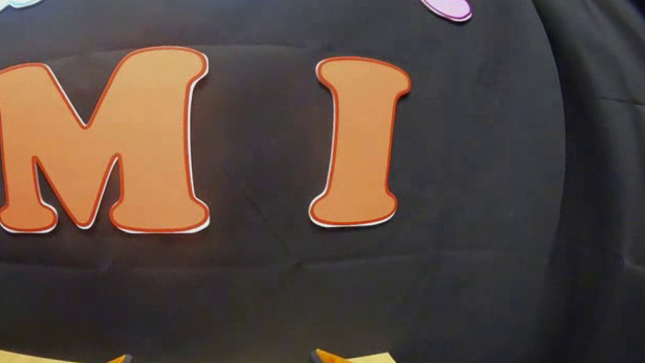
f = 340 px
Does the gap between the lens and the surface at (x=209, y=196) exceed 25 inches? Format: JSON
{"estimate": false}
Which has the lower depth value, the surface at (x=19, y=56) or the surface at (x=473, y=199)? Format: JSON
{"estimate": "surface at (x=19, y=56)"}
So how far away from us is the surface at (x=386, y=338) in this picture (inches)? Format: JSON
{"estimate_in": 27.0}
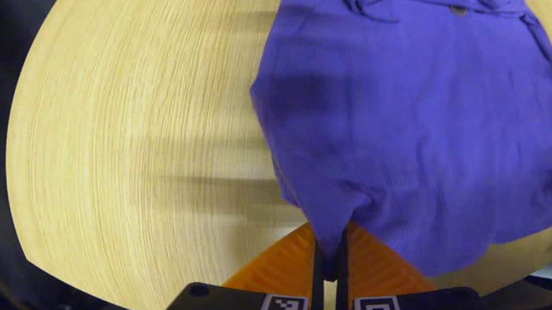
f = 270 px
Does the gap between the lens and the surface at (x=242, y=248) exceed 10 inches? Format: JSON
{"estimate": false}
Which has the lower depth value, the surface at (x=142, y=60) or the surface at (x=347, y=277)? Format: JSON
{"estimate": "surface at (x=347, y=277)"}
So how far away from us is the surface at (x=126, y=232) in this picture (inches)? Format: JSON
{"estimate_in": 8.7}
